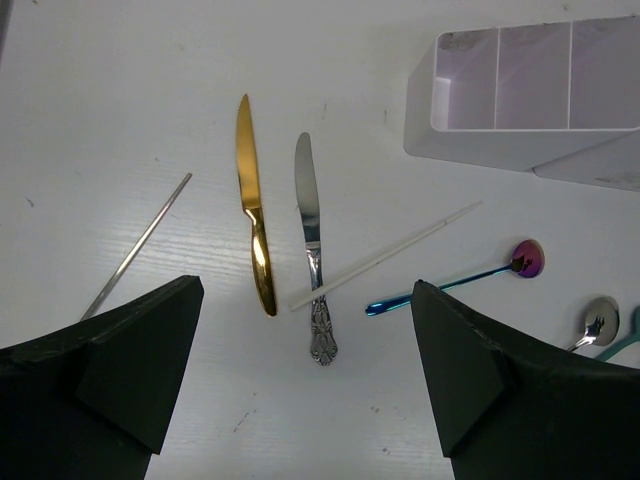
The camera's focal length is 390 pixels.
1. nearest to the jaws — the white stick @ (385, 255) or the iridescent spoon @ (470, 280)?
the white stick
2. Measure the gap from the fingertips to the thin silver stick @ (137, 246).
268 millimetres
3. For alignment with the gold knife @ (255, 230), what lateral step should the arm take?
left 57 millimetres
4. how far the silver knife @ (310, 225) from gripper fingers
241 millimetres
